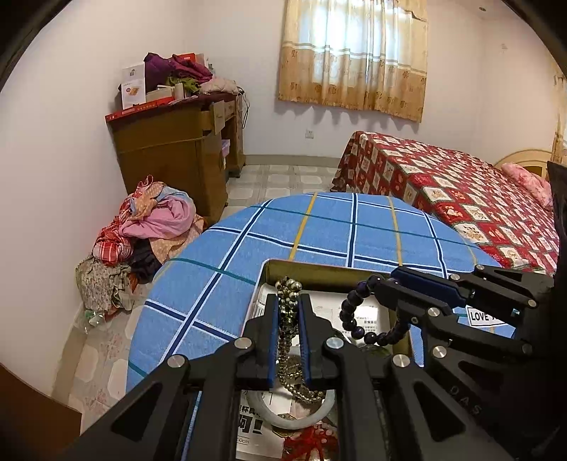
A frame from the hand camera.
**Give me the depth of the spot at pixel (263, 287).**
The picture puts the spot at pixel (263, 287) at a depth of 0.244 meters.

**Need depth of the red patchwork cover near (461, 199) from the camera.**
The camera's distance to the red patchwork cover near (461, 199) comes out to 0.500 meters.

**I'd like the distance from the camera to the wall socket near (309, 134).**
The camera's distance to the wall socket near (309, 134) comes out to 1.985 meters.

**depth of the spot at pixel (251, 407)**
The picture puts the spot at pixel (251, 407) at a depth of 0.145 meters.

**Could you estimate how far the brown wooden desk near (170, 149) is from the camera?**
The brown wooden desk near (170, 149) lies at roughly 0.933 meters from the camera.

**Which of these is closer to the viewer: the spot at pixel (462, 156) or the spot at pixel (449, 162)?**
In the depth comparison of the spot at pixel (462, 156) and the spot at pixel (449, 162), the closer one is the spot at pixel (449, 162).

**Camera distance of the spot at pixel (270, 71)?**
In this image, the depth of the spot at pixel (270, 71) is roughly 1.537 meters.

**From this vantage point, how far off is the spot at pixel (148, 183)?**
Looking through the camera, the spot at pixel (148, 183) is about 0.940 meters away.

